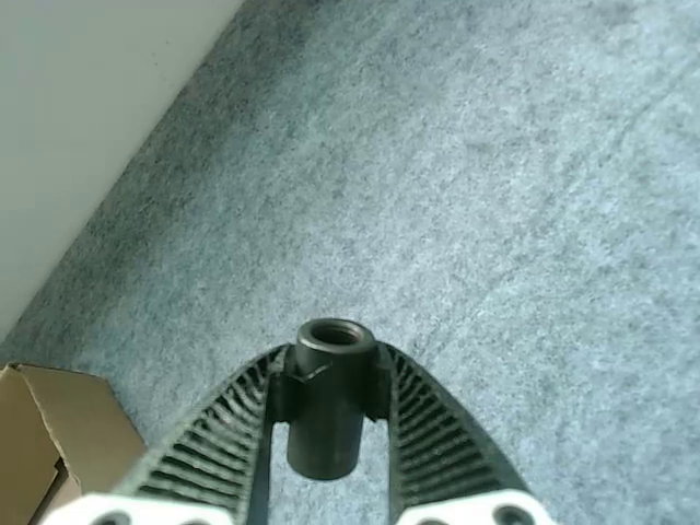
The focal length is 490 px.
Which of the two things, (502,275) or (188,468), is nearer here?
(188,468)

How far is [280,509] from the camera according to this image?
21.1 cm

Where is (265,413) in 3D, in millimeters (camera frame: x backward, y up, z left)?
(-99, -30, 19)

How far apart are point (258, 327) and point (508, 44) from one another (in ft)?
0.597

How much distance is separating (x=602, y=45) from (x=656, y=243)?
0.090 m

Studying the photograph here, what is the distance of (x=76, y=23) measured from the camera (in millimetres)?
326

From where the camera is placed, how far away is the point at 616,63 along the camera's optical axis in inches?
7.75

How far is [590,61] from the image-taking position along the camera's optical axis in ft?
0.668

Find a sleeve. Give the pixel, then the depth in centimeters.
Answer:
(328, 400), 11.4 centimeters

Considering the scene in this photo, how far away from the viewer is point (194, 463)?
0.084m

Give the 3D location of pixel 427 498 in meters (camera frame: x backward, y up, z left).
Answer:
(-0.079, -0.037, -0.010)

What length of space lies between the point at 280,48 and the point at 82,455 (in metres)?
0.264

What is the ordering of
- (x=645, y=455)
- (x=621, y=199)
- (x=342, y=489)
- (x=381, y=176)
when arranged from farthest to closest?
(x=381, y=176) > (x=342, y=489) > (x=621, y=199) > (x=645, y=455)

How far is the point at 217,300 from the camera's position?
0.913 ft

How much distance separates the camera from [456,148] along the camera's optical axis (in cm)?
22.5

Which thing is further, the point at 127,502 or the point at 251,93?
the point at 251,93

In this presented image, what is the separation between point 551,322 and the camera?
177 millimetres

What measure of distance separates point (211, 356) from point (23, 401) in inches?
4.42
